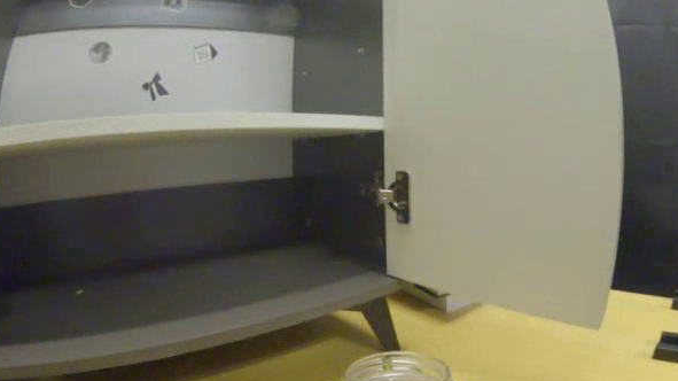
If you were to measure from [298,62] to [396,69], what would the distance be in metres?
0.275

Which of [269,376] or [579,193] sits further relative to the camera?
[269,376]

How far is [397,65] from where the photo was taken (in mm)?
392

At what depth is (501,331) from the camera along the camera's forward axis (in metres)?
0.495

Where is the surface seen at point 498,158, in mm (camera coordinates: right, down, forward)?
(137, -33, 295)

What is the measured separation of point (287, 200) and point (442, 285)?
341 millimetres

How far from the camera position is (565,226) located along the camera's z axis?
0.249m

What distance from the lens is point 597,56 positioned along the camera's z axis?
20.9 cm

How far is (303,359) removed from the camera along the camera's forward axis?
0.469m

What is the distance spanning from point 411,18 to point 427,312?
52.3cm

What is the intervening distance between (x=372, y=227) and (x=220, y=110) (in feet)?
1.096

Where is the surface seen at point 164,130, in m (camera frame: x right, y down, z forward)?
(-0.140, -0.055, 0.266)

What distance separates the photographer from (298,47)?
609 millimetres

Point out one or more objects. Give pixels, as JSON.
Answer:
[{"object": "cabinet", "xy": [168, 134]}]

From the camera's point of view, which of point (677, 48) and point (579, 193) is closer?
point (579, 193)

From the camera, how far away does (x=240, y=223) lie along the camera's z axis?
22.70 inches

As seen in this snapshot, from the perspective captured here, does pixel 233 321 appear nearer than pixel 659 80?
Yes

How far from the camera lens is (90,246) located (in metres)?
0.439
